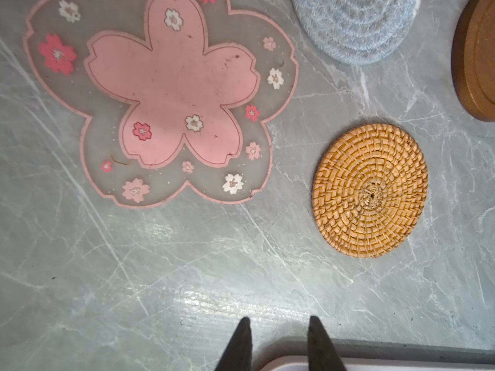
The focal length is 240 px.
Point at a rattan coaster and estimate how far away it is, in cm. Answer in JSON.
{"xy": [369, 191], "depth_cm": 19.6}
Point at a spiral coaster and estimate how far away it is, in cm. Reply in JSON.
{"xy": [355, 23], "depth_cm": 16.7}
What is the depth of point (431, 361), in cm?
26.4
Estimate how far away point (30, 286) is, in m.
0.152
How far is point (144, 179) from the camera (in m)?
0.156
